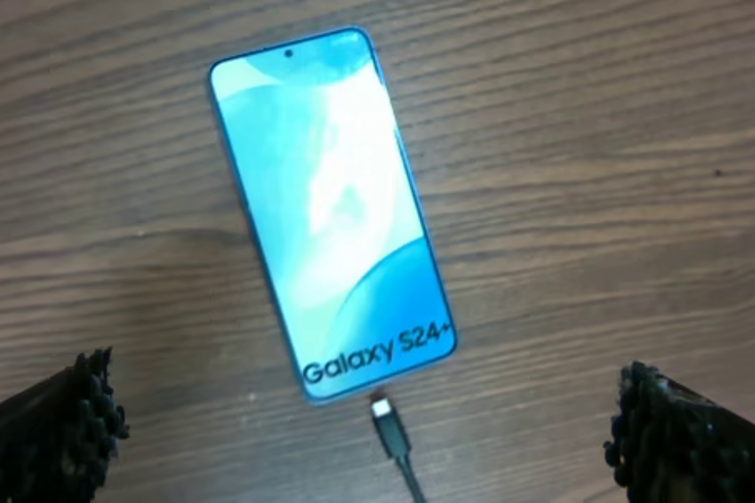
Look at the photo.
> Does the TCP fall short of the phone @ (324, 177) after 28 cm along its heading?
no
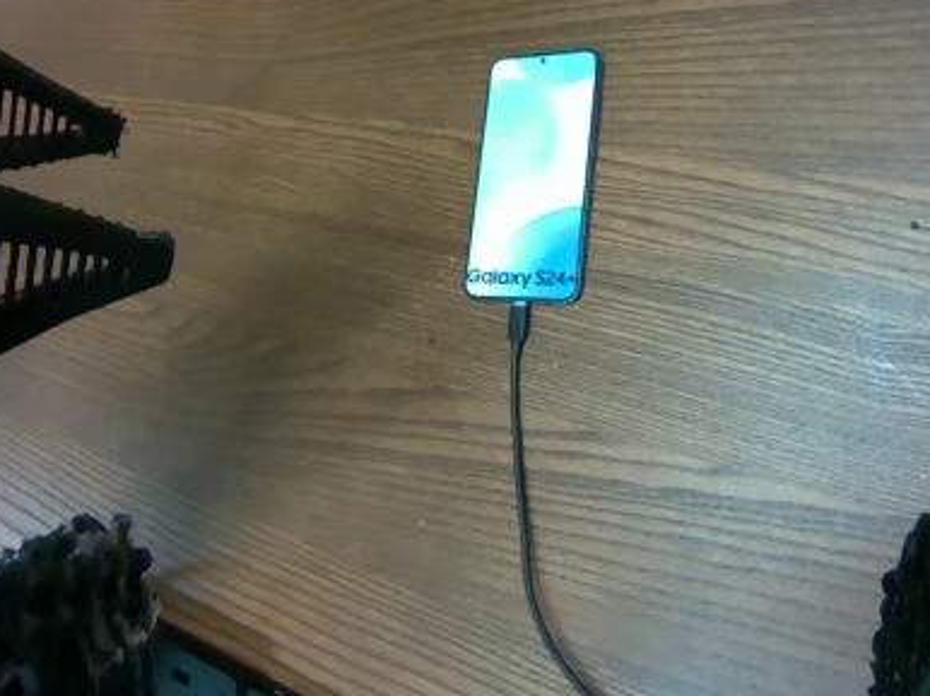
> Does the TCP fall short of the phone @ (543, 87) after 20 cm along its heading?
yes
